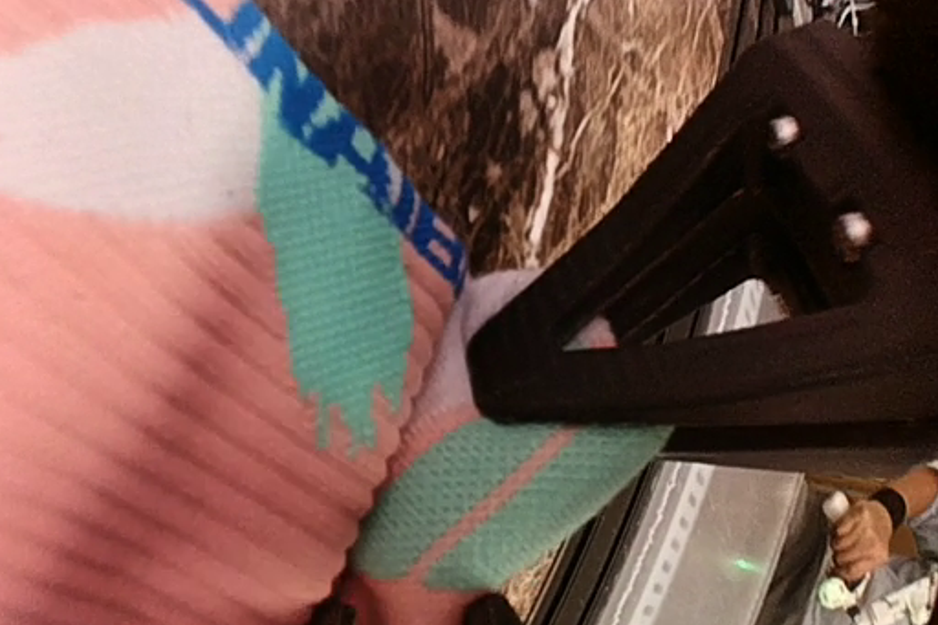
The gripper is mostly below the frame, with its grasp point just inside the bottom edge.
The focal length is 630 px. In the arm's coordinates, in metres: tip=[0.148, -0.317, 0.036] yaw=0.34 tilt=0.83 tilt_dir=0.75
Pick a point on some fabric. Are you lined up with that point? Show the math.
Fabric: at (143, 294)
Spot straight below the gripper: (412, 616)
Error right in the picture ≈ -0.036 m
Error up in the picture ≈ 0.055 m
Picture right, in the arm's axes = (cos(yaw), sin(yaw)) = (cos(0.34), sin(0.34)) = (0.943, 0.333)
Picture up, in the arm's axes = (-sin(yaw), cos(yaw)) = (-0.333, 0.943)
Move = error right × picture right + error up × picture up = -0.036 × (0.943, 0.333) + 0.055 × (-0.333, 0.943) = (-0.052, 0.040) m
Goal = tip + move = (0.148, -0.317) + (-0.052, 0.040) = (0.096, -0.277) m
Distance to move = √((-0.052)² + 0.040²) = 0.066 m
Lined up (within 0.02 m)? 0.066 ≥ 0.02, so no
